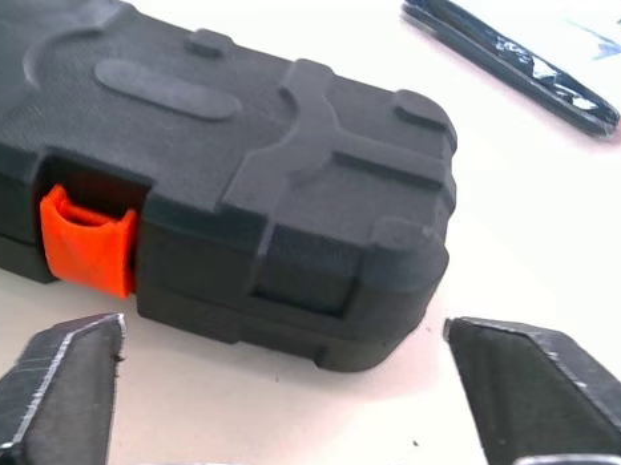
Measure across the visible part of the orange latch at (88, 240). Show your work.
Physical size ≈ 3.0 cm
Endpoints: (42, 226), (132, 254)
Size in the image = √((132 − 42)² + (254 − 226)²) = 94 px
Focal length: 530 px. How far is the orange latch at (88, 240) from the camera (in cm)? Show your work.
Distance = focal length × physical size / size in the image = 530 × 3.0 / 94 = 16.9 cm
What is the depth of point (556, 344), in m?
0.07
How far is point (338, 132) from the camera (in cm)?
20.4
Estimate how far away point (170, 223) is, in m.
0.16
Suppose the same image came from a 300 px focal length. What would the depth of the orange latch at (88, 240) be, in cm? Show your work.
Distance = focal length × physical size / size in the image = 300 × 3.0 / 94 = 9.6 cm
